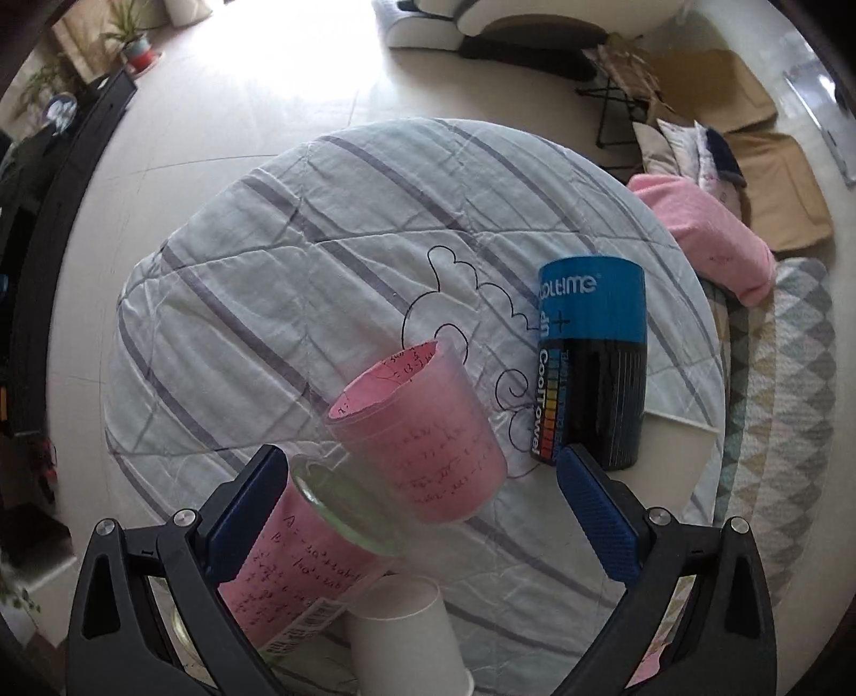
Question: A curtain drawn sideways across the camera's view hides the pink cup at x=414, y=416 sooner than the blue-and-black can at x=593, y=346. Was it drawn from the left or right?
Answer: left

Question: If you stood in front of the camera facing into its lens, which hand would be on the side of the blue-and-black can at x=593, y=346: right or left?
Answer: left

